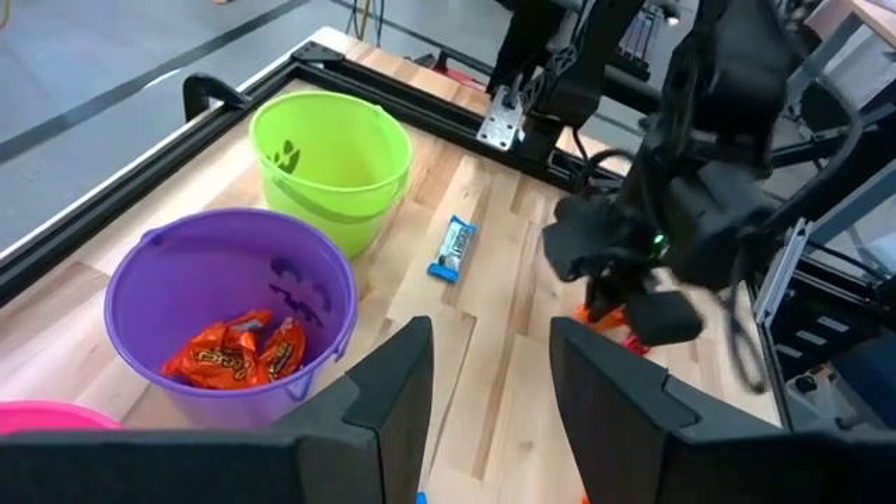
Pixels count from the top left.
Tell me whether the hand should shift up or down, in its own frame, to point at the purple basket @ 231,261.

In the end effector's frame, the vertical direction toward the purple basket @ 231,261 is down.

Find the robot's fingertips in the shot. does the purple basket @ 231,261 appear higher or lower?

In the shot, the purple basket @ 231,261 appears higher than the robot's fingertips.

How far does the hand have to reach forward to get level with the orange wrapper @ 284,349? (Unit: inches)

About 8.8 inches.

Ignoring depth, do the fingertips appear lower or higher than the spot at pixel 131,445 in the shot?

The fingertips are higher in the shot.

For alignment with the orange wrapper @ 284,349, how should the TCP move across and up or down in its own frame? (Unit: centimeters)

Aligning the claw with the orange wrapper @ 284,349 in the gripper's own frame takes 14.7 centimeters left and 14.2 centimeters down.

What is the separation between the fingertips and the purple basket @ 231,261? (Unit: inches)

It's 12.2 inches.

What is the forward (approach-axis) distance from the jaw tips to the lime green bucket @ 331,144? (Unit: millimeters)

Approx. 409 millimeters.

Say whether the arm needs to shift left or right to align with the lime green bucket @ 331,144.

Left, that's it.

